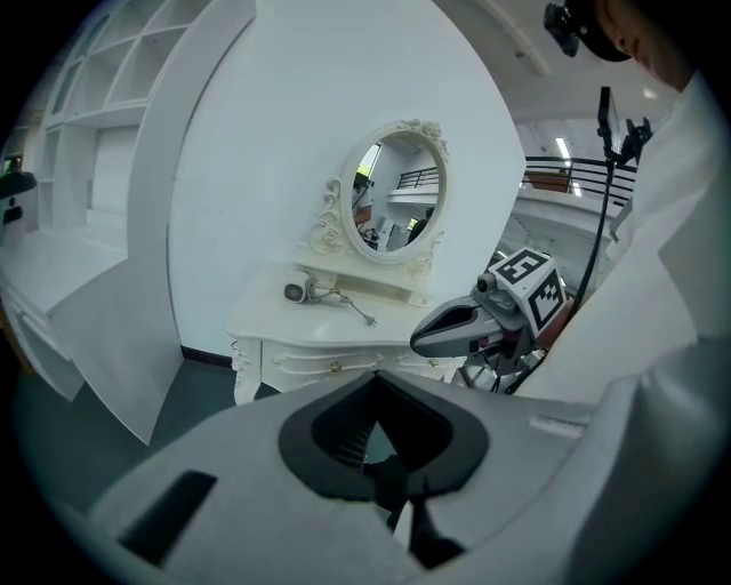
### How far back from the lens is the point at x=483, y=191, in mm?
847mm.

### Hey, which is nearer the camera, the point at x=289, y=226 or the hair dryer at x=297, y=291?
The hair dryer at x=297, y=291.

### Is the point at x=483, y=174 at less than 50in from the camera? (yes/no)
Yes.

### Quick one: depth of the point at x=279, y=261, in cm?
74.1cm.

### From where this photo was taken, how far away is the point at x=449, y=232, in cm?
90.1cm.

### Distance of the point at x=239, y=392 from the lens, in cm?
44.4cm.

